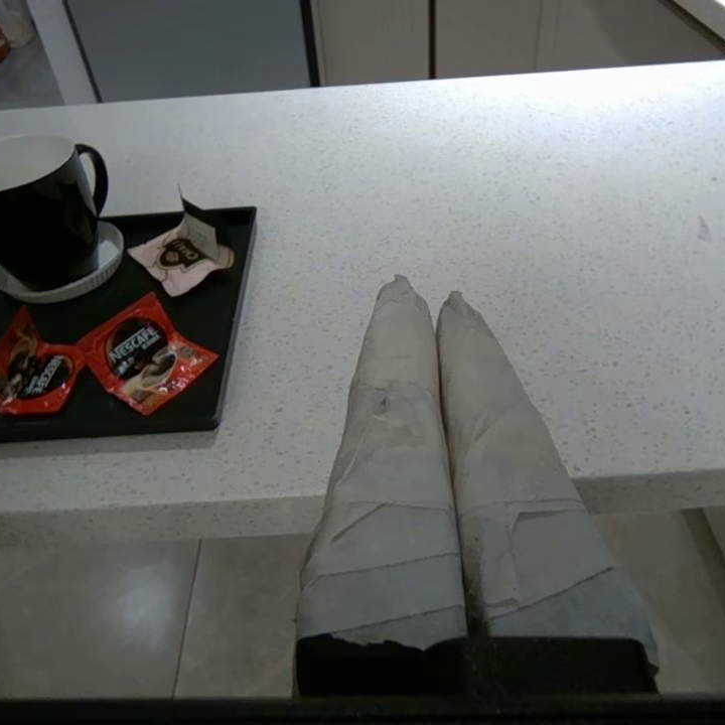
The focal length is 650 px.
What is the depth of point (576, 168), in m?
0.570
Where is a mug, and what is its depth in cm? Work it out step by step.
Position in the image: (27, 199)
Opposite edges: (6, 137), (76, 277)
Size in pixels = √((76 - 6)² + (277 - 137)²) = 157 px
Physical size ≈ 10.4 cm
Distance from the camera = focal length × physical size / size in pixels = 650 × 10.4 / 157 = 43.1 cm
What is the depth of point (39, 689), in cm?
109.6
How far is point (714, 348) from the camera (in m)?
0.406
